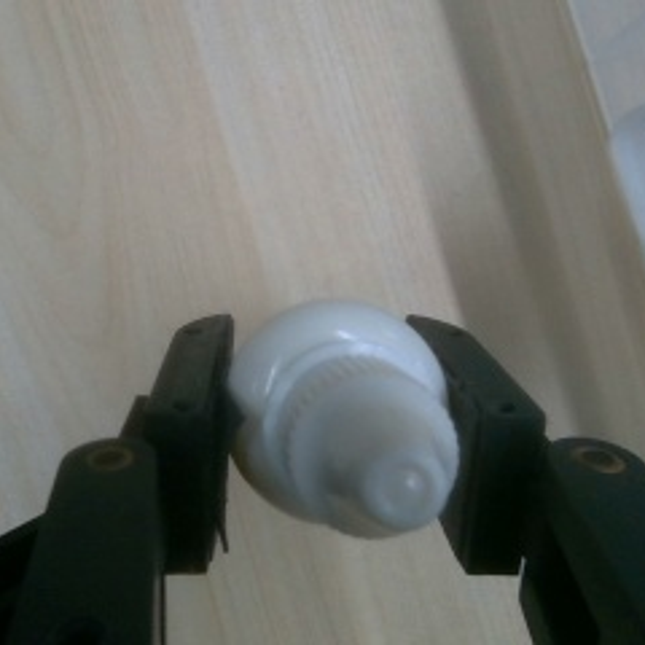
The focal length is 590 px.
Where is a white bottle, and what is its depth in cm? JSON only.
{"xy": [339, 415], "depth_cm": 6.9}
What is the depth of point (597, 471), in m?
0.067
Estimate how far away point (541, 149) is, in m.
0.162
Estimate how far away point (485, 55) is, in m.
0.160
